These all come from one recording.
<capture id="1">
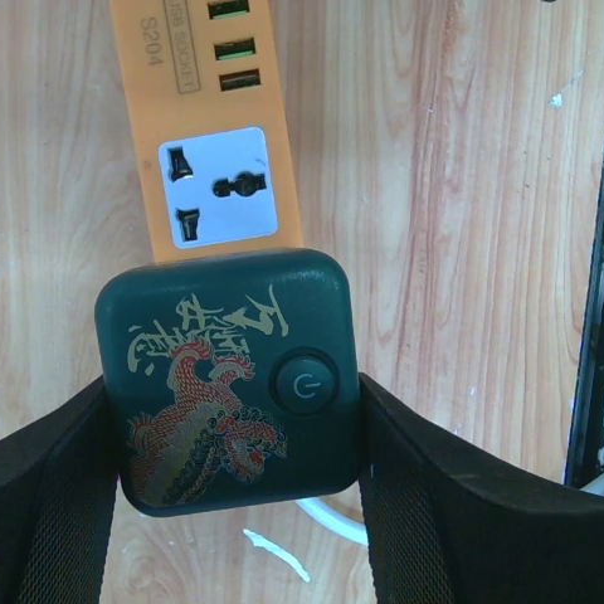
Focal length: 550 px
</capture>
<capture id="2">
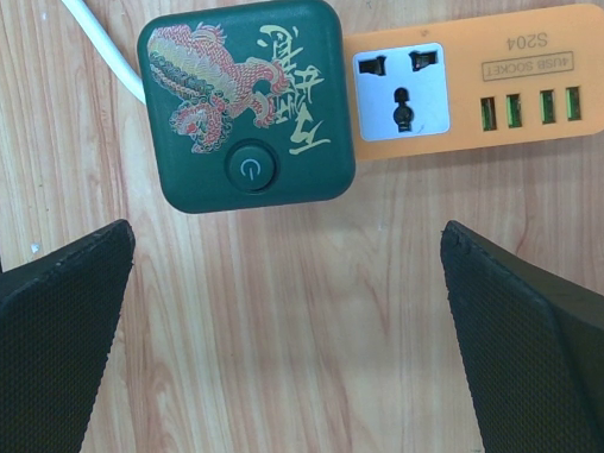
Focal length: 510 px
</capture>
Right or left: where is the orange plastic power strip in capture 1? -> left
